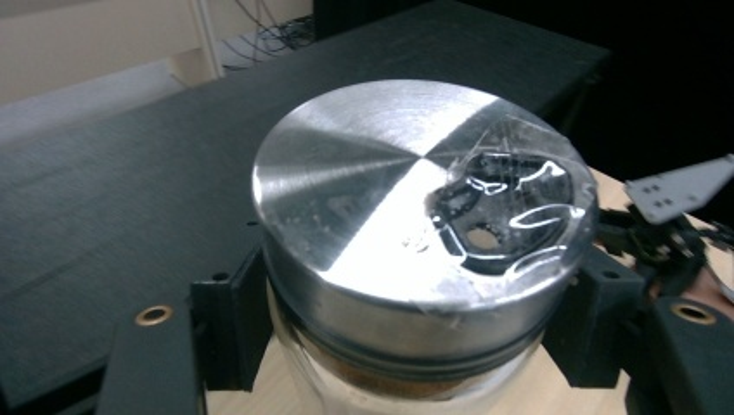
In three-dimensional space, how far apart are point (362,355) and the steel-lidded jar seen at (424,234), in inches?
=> 0.9 in.
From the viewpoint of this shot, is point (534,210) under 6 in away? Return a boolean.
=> True
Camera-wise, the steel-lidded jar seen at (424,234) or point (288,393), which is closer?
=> The steel-lidded jar seen at (424,234).
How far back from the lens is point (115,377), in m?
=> 0.054 m.
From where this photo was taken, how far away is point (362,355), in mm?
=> 64 mm.
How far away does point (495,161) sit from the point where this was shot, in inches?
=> 2.8 in.
